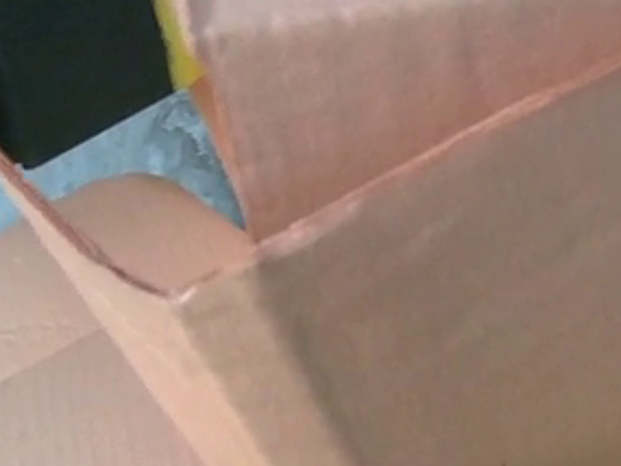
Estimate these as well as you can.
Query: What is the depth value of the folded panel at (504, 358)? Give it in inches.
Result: The folded panel at (504, 358) sits about 2.5 inches away.
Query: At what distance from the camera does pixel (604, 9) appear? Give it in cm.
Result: 5.8 centimetres.
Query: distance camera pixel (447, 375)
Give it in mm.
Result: 63 millimetres or so.
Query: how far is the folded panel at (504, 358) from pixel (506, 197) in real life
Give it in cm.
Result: Estimated: 1.4 centimetres.
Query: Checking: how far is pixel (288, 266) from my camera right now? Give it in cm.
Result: Close to 5.4 centimetres.
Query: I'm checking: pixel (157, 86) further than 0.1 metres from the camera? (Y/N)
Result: Y.
